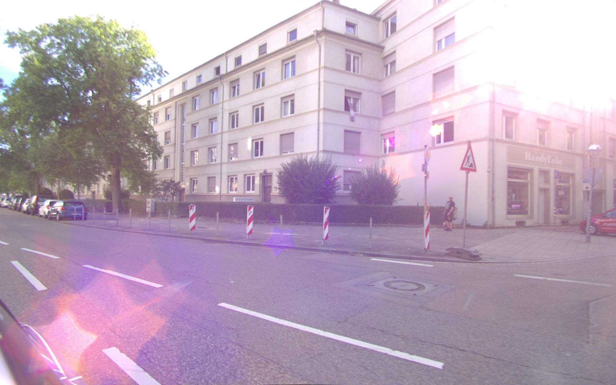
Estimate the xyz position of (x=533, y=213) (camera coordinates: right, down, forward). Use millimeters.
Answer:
(13964, 1282, 19382)

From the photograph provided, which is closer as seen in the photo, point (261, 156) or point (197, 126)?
point (261, 156)

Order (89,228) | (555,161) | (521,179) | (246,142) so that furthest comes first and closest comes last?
(246,142), (555,161), (521,179), (89,228)

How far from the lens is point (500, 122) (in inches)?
709

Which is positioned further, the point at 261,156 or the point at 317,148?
the point at 261,156

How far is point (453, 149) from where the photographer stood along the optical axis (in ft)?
63.9

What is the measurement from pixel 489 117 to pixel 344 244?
41.3 ft

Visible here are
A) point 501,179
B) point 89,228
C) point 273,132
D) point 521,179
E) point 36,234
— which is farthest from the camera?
point 273,132

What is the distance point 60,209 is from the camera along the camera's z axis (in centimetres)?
2158

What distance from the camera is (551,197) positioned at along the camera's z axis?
66.3 ft

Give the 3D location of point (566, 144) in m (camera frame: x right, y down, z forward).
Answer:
(17.46, -3.04, 21.24)

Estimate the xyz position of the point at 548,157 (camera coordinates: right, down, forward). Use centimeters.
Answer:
(1538, -211, 2011)

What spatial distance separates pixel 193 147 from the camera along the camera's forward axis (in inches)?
1407

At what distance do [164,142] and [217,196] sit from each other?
47.1 ft

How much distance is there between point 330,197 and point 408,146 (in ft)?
24.9

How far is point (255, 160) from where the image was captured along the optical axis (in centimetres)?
2818

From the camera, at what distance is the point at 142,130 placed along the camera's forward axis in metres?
28.0

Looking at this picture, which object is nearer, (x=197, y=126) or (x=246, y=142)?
(x=246, y=142)

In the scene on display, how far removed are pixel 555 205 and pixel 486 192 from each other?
6.65 meters

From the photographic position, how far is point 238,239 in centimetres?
1182

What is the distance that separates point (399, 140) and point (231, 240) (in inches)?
639

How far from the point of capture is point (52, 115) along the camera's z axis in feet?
78.9

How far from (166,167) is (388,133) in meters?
29.0
